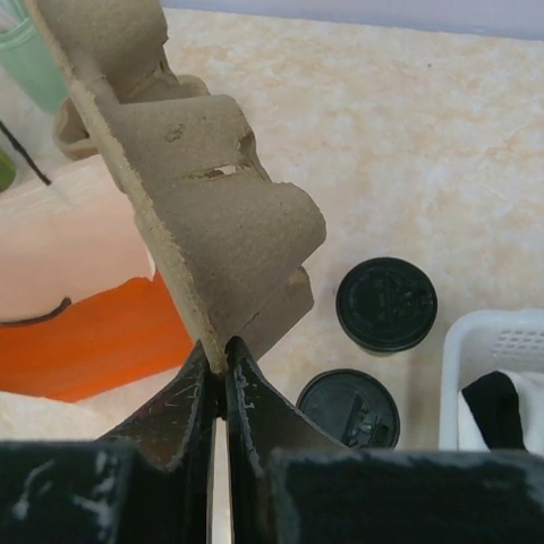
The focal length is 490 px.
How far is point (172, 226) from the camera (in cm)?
12.4
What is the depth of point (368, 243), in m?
0.589
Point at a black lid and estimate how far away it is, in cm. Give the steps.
Pixel: (387, 291)
Edges: (337, 304), (436, 304)
Apparent size = 436 − 337 = 99 px
Actual size ≈ 8.7 cm
Distance from the camera = focal length × actual size / apparent size = 490 × 8.7 / 99 = 43.1 cm
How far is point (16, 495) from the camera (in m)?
0.031
